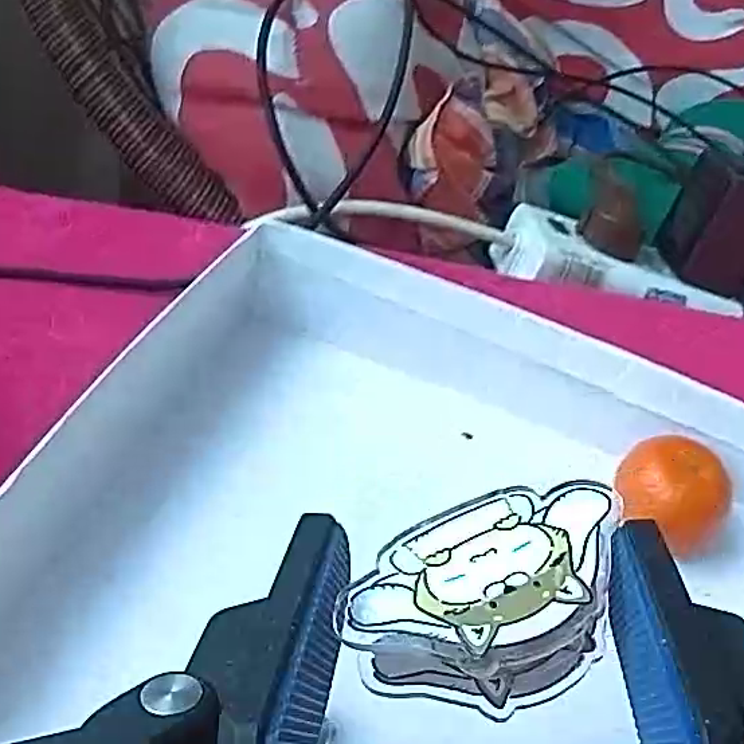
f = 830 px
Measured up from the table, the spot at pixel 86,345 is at 0.0 cm.
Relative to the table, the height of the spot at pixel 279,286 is 1.8 cm.
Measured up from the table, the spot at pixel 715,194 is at 4.0 cm.
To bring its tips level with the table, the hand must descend 10.6 cm.
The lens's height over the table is 21.7 cm.
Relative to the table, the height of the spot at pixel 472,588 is 11.9 cm.
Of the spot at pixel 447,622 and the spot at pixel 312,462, the spot at pixel 312,462 is lower.
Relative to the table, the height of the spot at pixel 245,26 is 6.5 cm.
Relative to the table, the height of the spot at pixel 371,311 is 1.9 cm.
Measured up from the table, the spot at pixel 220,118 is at 3.1 cm.
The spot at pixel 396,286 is 3.2 cm above the table.
